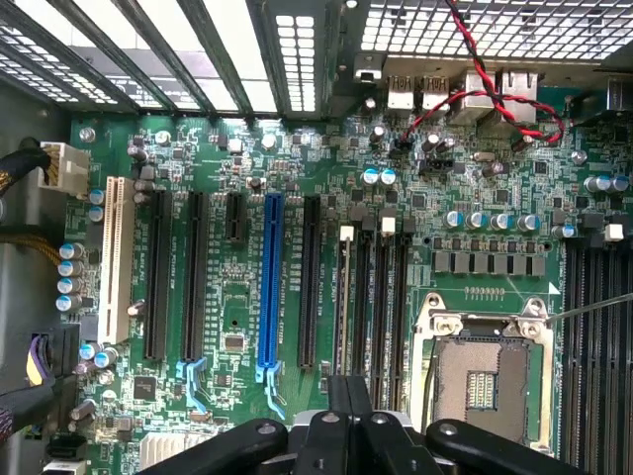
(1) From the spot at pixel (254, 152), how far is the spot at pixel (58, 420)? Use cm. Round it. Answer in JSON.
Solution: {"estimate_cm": 17}
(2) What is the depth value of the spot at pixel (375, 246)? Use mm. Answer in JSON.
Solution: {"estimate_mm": 211}
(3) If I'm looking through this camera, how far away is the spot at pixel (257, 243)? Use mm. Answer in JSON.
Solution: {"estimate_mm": 213}
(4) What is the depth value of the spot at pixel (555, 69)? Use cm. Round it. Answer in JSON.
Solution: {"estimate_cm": 18}
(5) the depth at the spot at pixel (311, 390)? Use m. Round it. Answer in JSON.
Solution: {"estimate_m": 0.21}
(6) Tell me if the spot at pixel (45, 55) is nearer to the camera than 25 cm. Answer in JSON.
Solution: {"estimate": true}
